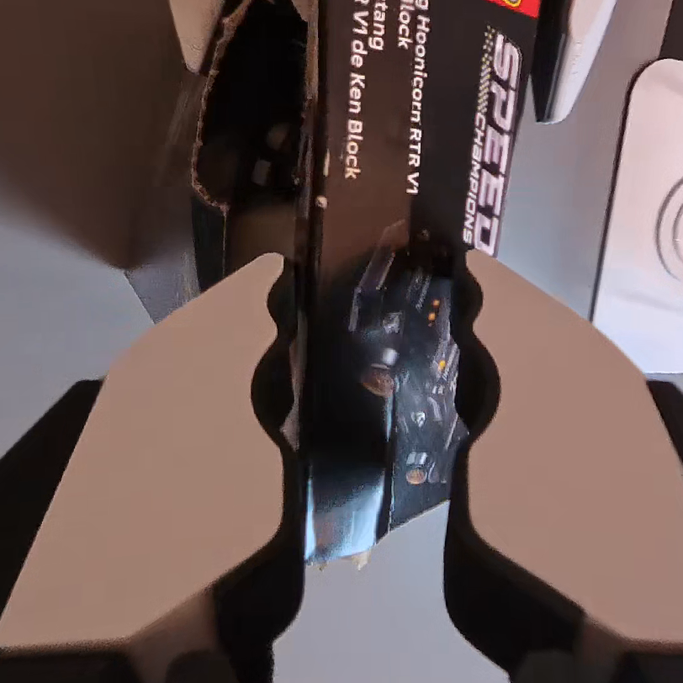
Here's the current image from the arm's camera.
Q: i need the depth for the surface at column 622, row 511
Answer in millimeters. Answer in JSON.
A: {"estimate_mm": 74}
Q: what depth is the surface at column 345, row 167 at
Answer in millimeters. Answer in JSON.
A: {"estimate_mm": 123}
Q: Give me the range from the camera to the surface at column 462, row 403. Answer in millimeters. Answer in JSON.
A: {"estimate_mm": 107}
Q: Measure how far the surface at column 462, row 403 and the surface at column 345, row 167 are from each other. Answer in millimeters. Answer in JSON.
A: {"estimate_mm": 48}
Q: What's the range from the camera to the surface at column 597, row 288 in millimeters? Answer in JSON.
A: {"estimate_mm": 483}
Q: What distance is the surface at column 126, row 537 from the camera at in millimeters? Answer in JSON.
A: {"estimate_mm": 75}
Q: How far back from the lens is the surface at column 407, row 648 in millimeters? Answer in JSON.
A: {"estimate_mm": 517}
